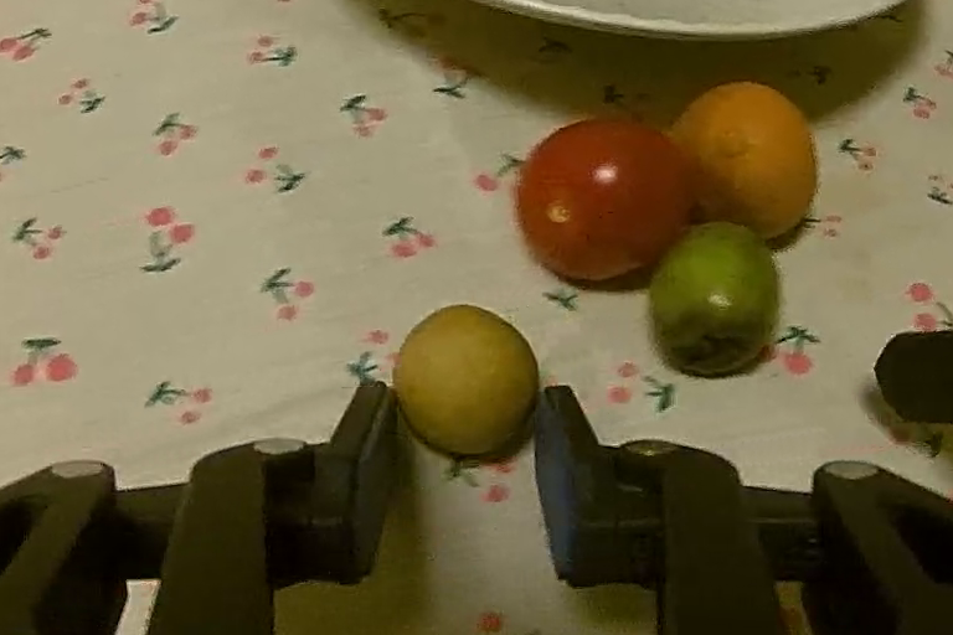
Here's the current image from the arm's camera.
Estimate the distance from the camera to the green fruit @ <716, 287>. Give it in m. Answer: about 0.175m
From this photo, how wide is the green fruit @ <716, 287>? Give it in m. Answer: about 0.026m
